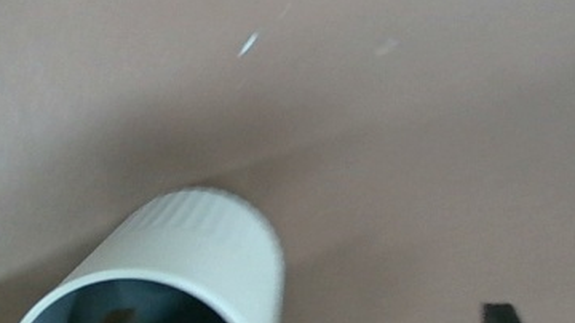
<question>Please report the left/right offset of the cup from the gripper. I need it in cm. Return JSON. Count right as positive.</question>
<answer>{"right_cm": -4.0}</answer>
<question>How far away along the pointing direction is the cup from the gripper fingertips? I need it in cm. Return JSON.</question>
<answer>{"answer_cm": 3.6}</answer>
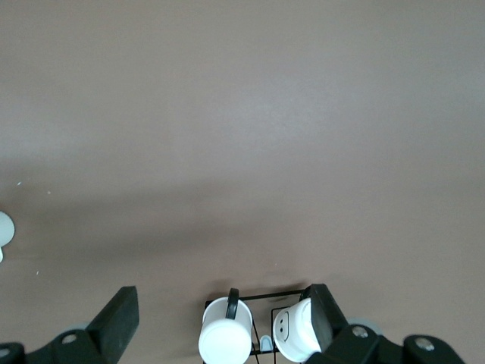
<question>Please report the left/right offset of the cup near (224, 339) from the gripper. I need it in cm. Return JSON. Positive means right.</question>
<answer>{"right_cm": -1.9}</answer>
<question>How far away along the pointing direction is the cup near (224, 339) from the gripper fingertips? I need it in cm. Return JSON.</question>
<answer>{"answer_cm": 28.6}</answer>
